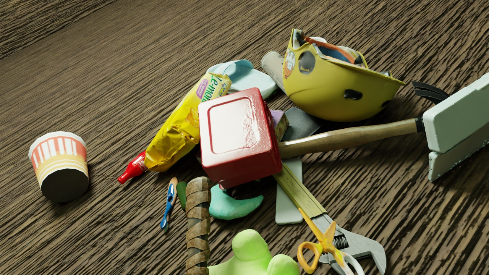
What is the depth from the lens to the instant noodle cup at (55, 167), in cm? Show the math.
Edge pixels: (58, 131), (58, 202)
Physical span across the line of sight ≈ 16.1 cm
Span in pixels = 202 - 131 = 71 px
Focal length ≈ 350 px
Depth = focal length * physical span / span in pixels = 350 * 16.1 / 71 = 79.4 cm
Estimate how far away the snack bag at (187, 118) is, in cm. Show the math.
Edge pixels: (223, 74), (154, 171)
Physical span across the line of sight ≈ 26.0 cm
Span in pixels = sqrt((223 - 154)^2 + (171 - 74)^2) = 119 px
Depth = focal length * physical span / span in pixels = 350 * 26.0 / 119 = 76.5 cm
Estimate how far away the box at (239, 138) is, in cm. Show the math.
Edge pixels: (224, 95), (248, 182)
Physical span across the line of sight ≈ 16.1 cm
Span in pixels = sqrt((248 - 224)^2 + (182 - 95)^2) = 90 px
Depth = focal length * physical span / span in pixels = 350 * 16.1 / 90 = 62.6 cm
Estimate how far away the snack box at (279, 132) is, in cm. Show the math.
Edge pixels: (199, 163), (284, 112)
Physical span across the line of sight ≈ 19.9 cm
Span in pixels = sqrt((284 - 199)^2 + (163 - 112)^2) = 99 px
Depth = focal length * physical span / span in pixels = 350 * 19.9 / 99 = 70.4 cm
